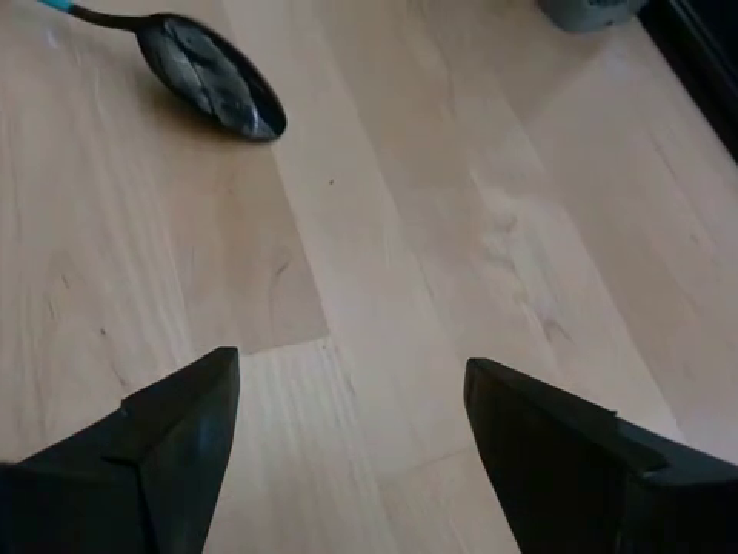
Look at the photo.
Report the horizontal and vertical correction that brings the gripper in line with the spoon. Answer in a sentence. In its own frame, the gripper should go toward the spoon by 5.3 centimeters to the left and 6.5 centimeters up.
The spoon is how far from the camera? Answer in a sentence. Along the camera's viewing axis, the spoon is 19.1 centimeters out.
